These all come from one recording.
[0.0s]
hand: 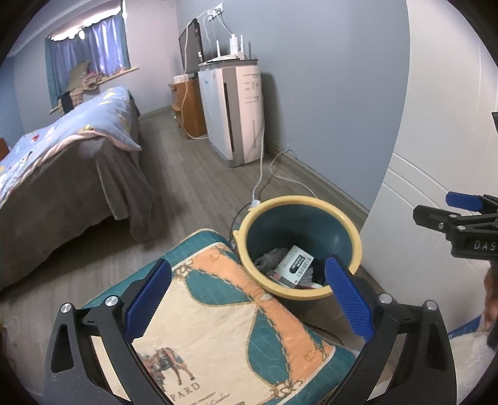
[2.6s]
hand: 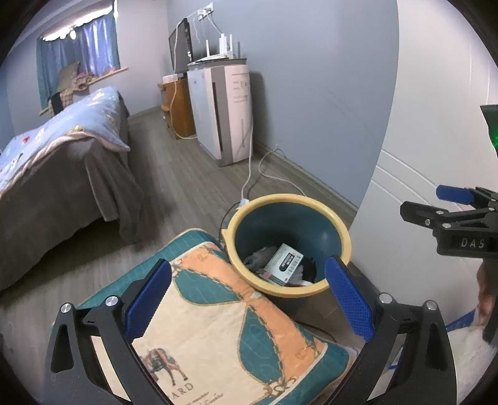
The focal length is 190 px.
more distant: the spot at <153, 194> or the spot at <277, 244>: The spot at <153, 194>.
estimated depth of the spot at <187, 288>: 33 cm.
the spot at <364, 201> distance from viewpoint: 47 cm.
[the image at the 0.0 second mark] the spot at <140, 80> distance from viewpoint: 214 cm.
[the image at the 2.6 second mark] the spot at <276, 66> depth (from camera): 72 cm.
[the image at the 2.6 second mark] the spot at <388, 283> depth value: 45 cm.
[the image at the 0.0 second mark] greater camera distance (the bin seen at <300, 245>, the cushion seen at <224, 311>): The bin.
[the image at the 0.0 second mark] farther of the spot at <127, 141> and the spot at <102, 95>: The spot at <102, 95>.
